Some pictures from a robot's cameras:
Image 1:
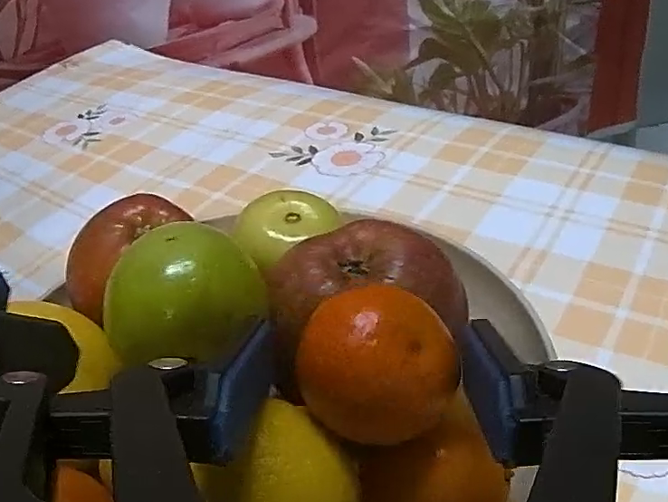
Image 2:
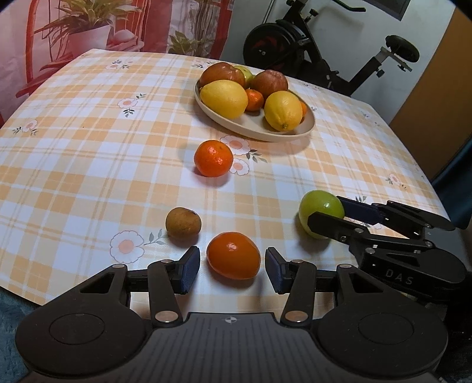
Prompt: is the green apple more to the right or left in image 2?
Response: Right

